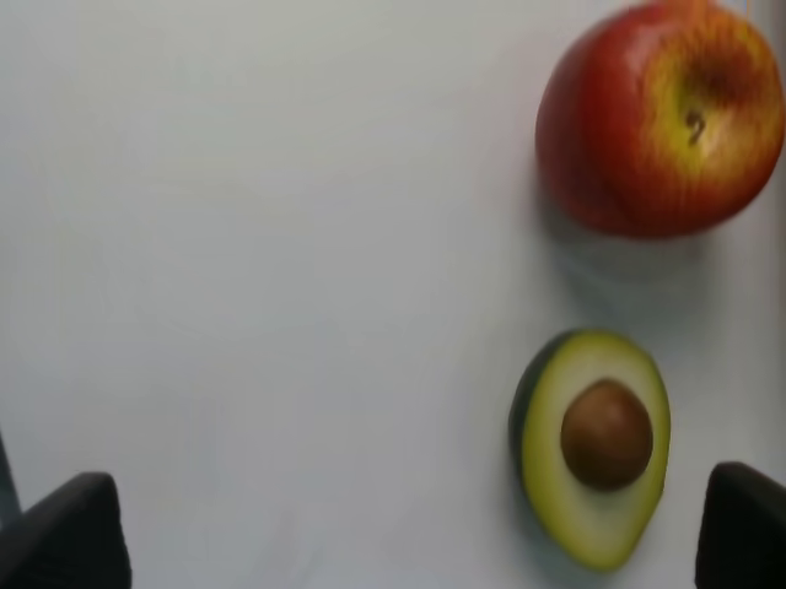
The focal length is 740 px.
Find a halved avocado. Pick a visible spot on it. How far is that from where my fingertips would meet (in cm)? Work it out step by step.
Where the fingertips would meet: at (420, 490), depth ≈ 12.0 cm
Halved avocado: at (595, 448), depth ≈ 23.9 cm
Forward = object depth − fingertip depth = 23.9 − 12.0 = 11.9 cm
Right of the fingertips ≈ 6.1 cm
Down from the fingertips ≈ 1.7 cm
Distance = √(forward² + right² + down²) = √(11.9² + 6.1² + 1.7²) = 13.5 cm
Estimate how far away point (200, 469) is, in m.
0.279
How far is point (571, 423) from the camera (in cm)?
24.1
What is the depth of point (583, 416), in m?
0.240
